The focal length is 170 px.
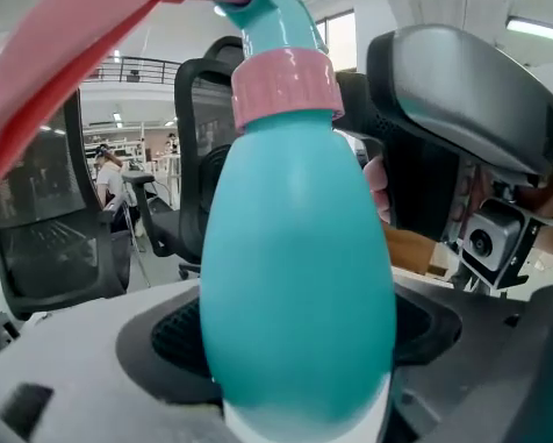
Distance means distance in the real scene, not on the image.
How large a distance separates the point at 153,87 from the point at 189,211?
5390mm

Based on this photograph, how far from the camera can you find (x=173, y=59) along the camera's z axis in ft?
10.941

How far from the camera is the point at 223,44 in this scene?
371 millimetres

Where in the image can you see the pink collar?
(284, 81)

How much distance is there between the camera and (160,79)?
3.409 m

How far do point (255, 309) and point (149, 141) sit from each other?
590.3 centimetres

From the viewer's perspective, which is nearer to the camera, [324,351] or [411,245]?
[324,351]

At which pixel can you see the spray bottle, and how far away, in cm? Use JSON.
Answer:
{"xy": [295, 279], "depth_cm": 5.9}

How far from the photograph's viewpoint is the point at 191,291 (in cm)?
8.7

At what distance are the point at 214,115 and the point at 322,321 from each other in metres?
0.566

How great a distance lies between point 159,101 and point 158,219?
510.5cm

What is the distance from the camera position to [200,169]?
20.47 inches

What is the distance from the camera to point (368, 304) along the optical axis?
6.1 cm

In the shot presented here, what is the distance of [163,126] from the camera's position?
13.768ft

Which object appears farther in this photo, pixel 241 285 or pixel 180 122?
pixel 180 122

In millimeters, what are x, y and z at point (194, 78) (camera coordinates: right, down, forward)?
(-218, -348, 335)

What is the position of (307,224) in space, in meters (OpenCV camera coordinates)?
(0.010, 0.001, 0.059)

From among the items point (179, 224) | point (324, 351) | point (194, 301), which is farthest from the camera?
point (179, 224)

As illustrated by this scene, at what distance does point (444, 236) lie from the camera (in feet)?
0.298
